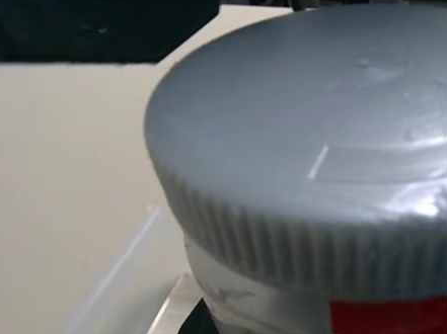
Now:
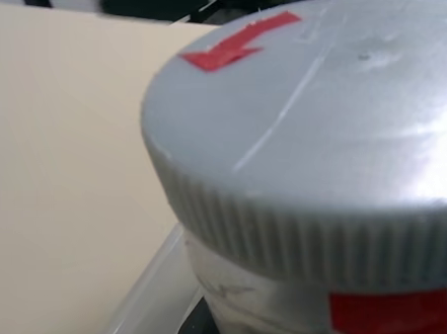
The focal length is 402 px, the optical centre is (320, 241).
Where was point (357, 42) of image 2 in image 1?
moved
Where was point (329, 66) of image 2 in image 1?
moved
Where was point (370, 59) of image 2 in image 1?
moved
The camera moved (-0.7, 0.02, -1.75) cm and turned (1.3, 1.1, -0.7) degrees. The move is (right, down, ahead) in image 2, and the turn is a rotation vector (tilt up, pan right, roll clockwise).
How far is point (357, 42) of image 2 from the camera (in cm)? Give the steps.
Match in image 1: it moved, so can't triangulate
Estimated depth ~ 6.5 cm
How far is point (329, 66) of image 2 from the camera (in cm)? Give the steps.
Match in image 1: it moved, so can't triangulate
Estimated depth ~ 6.1 cm
